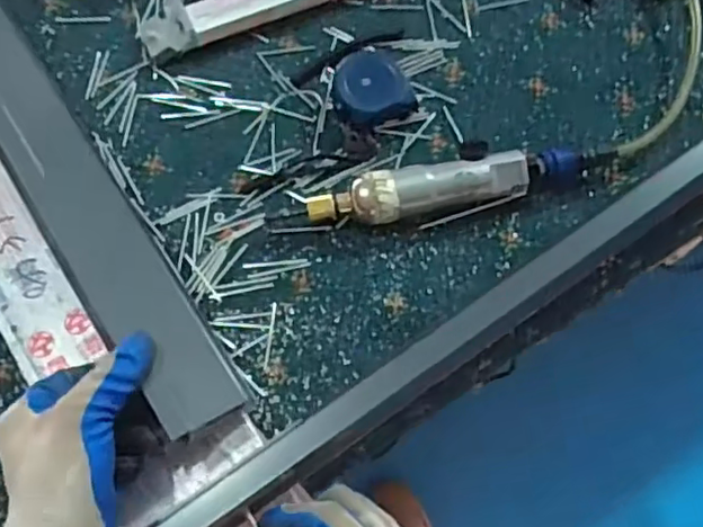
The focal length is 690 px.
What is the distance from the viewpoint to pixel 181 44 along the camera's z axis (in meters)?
0.618

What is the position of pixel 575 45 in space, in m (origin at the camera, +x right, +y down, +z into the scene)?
(0.205, -0.201, 0.651)

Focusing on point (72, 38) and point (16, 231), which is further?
point (72, 38)

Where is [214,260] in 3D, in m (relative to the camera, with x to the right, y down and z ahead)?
(-0.112, -0.002, 0.564)

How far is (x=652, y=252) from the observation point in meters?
0.585

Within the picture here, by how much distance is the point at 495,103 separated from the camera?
62.6cm

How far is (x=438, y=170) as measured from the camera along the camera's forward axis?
0.560 m

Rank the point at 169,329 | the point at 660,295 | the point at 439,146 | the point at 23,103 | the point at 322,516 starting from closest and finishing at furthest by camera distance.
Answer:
the point at 322,516 → the point at 169,329 → the point at 23,103 → the point at 439,146 → the point at 660,295

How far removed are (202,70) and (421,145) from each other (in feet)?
0.694

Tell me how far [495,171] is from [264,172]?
0.192 metres

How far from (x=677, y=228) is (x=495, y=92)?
0.627 feet

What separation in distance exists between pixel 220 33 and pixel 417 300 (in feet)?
0.987

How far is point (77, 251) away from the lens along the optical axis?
45.4 cm

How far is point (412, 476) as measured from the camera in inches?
46.66

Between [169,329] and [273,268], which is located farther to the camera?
[273,268]

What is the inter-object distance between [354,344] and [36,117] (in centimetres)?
29.2

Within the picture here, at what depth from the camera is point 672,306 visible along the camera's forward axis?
1.476 metres

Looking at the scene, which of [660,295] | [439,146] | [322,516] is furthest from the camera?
[660,295]

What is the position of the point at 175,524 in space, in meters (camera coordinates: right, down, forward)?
(-0.102, 0.151, 0.398)

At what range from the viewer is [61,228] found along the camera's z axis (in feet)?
1.510

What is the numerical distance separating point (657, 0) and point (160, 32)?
18.14 inches

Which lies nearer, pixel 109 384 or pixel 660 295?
pixel 109 384

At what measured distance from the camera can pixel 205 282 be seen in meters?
0.556
